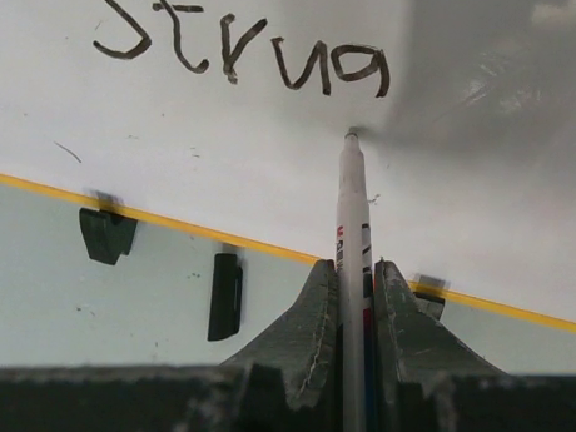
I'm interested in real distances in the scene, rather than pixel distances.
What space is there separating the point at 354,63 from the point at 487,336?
153mm

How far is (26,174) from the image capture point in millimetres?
265

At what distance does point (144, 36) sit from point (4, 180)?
5.21 inches

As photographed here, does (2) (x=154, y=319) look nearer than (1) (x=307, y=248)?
No

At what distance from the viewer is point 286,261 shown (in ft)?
0.876

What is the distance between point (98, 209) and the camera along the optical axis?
0.884 ft

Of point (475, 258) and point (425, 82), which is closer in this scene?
point (425, 82)

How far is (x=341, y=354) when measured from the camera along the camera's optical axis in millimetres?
87

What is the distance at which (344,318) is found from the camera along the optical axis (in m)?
0.100

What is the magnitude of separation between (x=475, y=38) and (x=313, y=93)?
0.182ft

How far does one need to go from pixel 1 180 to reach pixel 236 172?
0.421ft

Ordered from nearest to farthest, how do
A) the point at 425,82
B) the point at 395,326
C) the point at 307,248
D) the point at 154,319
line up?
the point at 395,326 → the point at 425,82 → the point at 307,248 → the point at 154,319

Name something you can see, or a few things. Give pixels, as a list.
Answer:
- white marker [351, 202]

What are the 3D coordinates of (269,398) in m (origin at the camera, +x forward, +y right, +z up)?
(0.035, -0.001, -0.012)

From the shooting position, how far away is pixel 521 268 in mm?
202

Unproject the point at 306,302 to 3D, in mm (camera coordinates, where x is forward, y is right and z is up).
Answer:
(109, 4, -17)

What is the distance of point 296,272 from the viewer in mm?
266

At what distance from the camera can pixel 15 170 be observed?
0.871 feet
